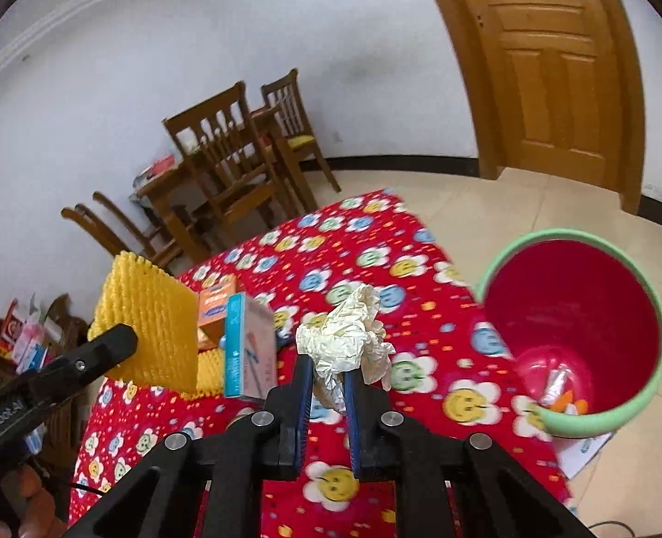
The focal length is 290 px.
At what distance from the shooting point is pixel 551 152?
3.816 ft

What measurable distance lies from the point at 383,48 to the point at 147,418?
74.12 inches

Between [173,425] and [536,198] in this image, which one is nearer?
[173,425]

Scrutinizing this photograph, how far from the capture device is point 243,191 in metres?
1.32

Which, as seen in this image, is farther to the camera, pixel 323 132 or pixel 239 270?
pixel 323 132

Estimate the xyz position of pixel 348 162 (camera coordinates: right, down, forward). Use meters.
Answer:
(0.142, -0.854, 2.188)

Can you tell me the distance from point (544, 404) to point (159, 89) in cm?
298.4

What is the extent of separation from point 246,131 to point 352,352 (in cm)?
134.0

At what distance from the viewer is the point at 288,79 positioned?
4.995 feet

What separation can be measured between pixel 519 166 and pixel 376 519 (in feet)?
6.12

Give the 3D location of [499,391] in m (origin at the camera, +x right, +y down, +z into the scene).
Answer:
(0.117, 0.082, 0.160)

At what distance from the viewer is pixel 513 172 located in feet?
4.60

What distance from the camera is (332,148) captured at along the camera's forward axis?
2.23 m

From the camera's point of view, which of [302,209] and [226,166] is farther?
[302,209]

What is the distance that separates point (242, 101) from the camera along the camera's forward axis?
1094 mm

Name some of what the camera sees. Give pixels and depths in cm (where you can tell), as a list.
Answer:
- crumpled paper ball (344, 339): 11.8 cm
- desk (429, 297): 24.9 cm
- light blue box (249, 343): 21.8 cm
- trash bin (582, 429)

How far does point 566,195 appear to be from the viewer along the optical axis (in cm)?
108.1

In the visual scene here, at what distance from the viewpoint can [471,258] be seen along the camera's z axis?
3.442ft
